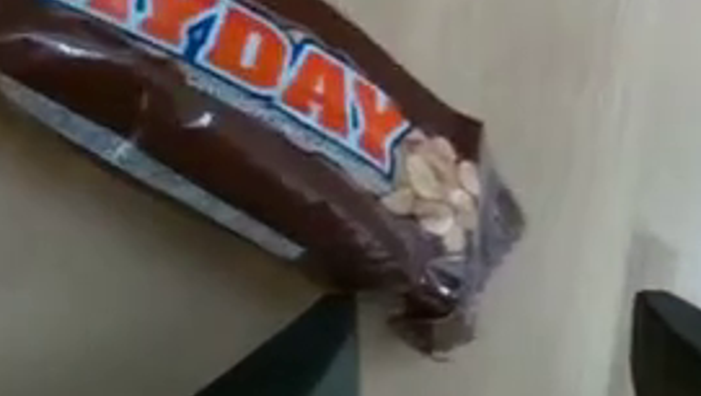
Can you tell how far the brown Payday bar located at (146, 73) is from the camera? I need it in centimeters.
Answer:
9.6
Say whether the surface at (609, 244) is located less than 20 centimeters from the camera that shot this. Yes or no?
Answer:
yes
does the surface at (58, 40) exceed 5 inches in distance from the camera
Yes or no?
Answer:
no
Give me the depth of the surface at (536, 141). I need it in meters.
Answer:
0.140
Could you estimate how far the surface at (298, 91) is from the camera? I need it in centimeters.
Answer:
10.4
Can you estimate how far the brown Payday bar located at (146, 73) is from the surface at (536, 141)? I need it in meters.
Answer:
0.070
